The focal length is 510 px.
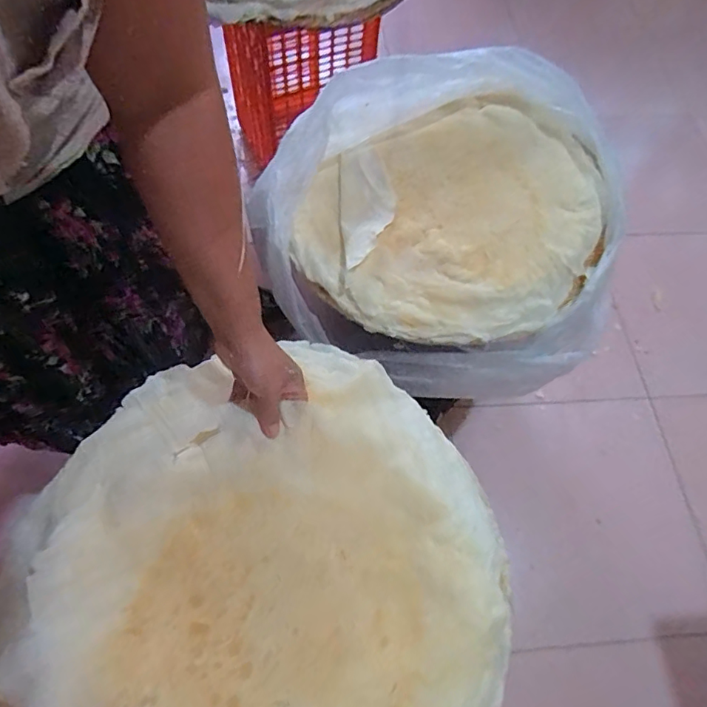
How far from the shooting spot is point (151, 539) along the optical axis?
540 millimetres

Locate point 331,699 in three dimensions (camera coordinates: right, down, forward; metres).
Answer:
(-0.021, 0.336, 0.494)

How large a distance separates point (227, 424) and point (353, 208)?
38.6cm

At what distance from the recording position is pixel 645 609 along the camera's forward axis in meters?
1.003

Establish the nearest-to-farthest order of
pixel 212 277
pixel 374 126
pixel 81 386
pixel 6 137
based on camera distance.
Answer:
pixel 6 137 → pixel 212 277 → pixel 81 386 → pixel 374 126

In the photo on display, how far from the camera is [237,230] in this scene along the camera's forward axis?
46.1 centimetres

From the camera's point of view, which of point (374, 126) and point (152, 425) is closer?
point (152, 425)

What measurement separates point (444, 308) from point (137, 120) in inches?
18.26

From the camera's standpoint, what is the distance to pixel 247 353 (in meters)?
0.509

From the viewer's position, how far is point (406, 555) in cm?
56.2

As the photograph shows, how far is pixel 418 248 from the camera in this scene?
0.756 meters

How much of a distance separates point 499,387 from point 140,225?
0.566 meters

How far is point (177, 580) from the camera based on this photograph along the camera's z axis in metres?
0.533

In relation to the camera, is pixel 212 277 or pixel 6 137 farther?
pixel 212 277

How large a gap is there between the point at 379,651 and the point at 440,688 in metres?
0.066

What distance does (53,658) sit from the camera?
0.485 metres

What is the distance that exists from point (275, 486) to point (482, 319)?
0.362 meters

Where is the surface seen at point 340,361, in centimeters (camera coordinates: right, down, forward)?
(-1.7, 1.0, 66.9)

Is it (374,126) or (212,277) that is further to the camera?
(374,126)

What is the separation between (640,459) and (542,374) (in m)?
0.629

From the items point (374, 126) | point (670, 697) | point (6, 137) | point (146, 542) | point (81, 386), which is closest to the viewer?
point (6, 137)

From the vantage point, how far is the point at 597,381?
4.145ft

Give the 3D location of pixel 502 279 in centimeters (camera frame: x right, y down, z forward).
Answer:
(21.3, -10.5, 72.8)
